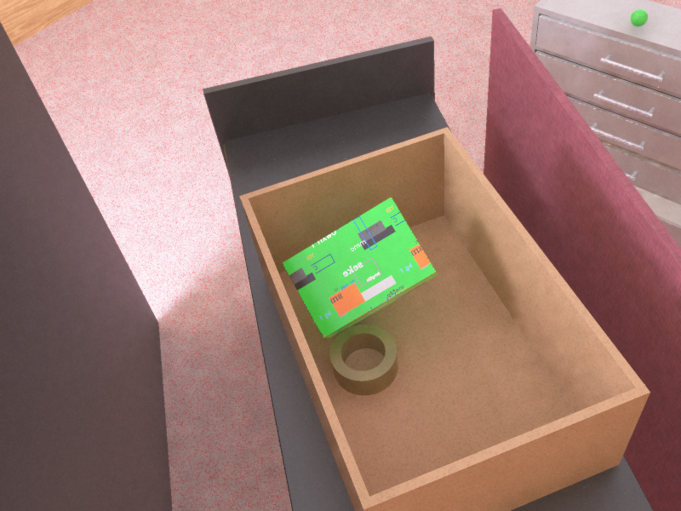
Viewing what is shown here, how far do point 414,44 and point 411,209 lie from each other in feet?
1.46

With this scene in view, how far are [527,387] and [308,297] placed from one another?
39.4 centimetres

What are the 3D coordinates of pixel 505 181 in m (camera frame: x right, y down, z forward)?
(0.425, -0.190, 1.839)

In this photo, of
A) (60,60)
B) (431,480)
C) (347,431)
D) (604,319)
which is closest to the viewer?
(431,480)

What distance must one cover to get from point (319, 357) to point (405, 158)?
394mm

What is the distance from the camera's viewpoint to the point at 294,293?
137.2cm

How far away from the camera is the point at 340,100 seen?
168.9 centimetres

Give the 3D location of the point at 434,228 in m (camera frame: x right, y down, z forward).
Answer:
(0.190, -0.054, 1.440)

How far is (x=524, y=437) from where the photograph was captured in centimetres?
90.2

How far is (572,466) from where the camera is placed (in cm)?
102.0

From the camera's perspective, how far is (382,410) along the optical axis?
1189mm

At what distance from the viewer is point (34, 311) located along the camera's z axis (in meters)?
1.20

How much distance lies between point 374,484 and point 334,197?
51.1 centimetres

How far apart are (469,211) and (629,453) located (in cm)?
63.2

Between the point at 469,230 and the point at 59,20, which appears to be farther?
the point at 59,20

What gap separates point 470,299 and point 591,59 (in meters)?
1.00

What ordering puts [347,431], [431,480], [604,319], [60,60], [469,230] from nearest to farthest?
1. [431,480]
2. [347,431]
3. [469,230]
4. [604,319]
5. [60,60]

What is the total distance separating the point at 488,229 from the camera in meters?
1.25

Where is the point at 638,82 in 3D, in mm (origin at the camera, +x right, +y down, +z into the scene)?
(804, -467, 1919)

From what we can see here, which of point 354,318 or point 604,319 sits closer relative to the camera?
point 354,318

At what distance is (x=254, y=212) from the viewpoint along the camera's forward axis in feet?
4.17

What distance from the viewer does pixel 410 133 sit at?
164.4cm
